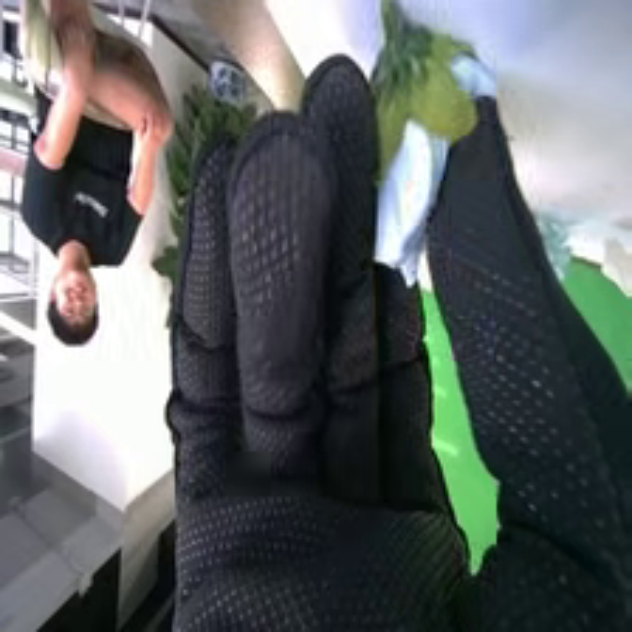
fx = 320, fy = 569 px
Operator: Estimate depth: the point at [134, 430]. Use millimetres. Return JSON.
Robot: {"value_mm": 2774}
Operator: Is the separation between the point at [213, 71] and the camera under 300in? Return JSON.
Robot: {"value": true}
